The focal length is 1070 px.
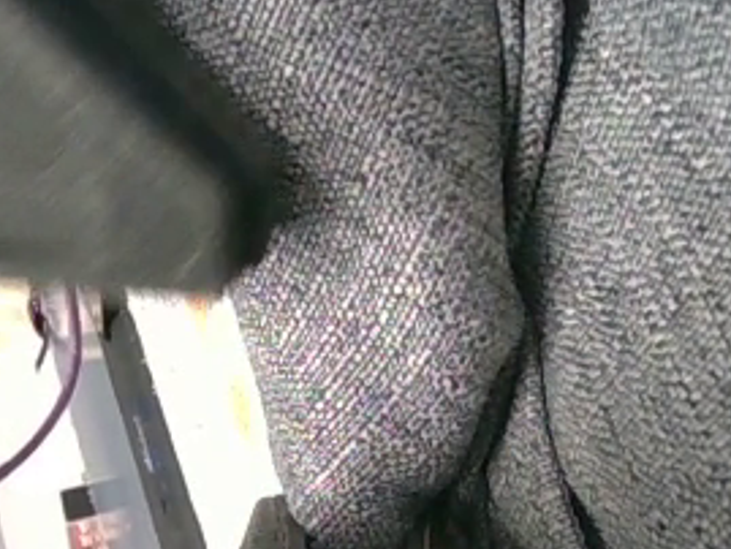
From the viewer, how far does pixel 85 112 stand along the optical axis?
10.1 cm

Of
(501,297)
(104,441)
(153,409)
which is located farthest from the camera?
(104,441)

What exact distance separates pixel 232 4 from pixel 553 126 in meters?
0.037

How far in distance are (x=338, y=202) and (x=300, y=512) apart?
0.039 m

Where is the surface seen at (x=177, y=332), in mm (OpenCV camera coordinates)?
(-62, 20, 354)

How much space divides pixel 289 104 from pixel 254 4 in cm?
1.1

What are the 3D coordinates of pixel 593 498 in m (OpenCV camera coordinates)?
(0.027, 0.027, 0.125)

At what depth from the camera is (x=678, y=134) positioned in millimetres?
101

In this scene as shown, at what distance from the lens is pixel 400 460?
4.94 inches

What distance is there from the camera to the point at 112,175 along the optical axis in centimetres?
10.3

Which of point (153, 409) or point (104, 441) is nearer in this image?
point (153, 409)

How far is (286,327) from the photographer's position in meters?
0.126

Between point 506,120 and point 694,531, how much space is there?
5.0cm

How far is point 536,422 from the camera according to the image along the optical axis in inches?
5.23

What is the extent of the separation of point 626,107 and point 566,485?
0.049 meters

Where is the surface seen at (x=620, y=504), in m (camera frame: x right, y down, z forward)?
(0.029, 0.026, 0.119)

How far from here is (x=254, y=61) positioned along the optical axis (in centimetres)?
11.4

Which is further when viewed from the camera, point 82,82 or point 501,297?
point 501,297

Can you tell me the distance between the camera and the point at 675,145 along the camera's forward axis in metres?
0.101

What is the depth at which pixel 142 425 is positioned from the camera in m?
0.475

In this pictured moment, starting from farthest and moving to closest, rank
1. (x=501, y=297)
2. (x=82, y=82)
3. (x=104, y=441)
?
1. (x=104, y=441)
2. (x=501, y=297)
3. (x=82, y=82)

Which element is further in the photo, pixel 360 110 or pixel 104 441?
pixel 104 441

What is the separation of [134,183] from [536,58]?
45mm
